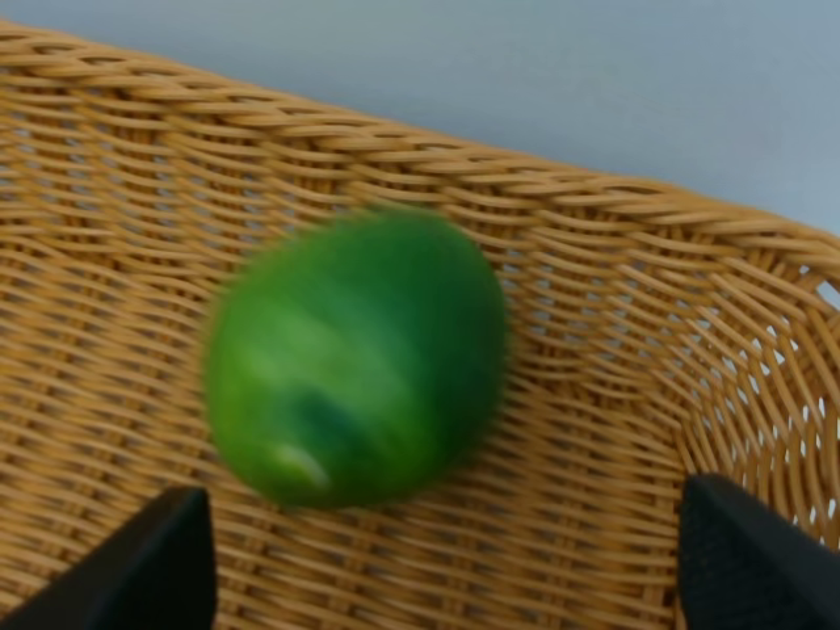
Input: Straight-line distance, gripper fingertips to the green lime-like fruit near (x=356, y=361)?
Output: 52mm
